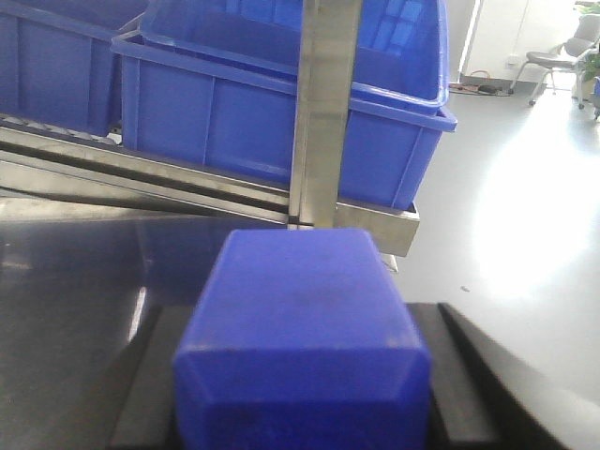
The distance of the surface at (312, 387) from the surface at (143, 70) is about 61 cm.
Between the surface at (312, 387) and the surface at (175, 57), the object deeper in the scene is the surface at (175, 57).
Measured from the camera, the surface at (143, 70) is 61 cm away.
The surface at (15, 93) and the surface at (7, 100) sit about 2 cm from each other.
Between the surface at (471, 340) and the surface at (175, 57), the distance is 59 cm.
